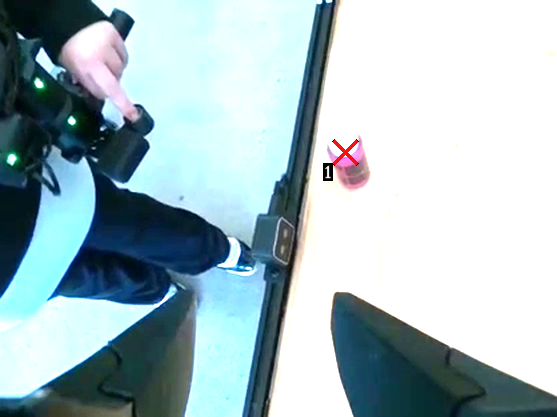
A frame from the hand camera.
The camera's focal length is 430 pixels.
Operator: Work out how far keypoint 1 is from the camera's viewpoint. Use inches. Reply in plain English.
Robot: Looking through the camera, keypoint 1 is about 15.4 inches away.
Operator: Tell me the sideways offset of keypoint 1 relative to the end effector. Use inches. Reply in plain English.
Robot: The off-center distance of keypoint 1 from the gripper centerline is 3.8 inches to the right.
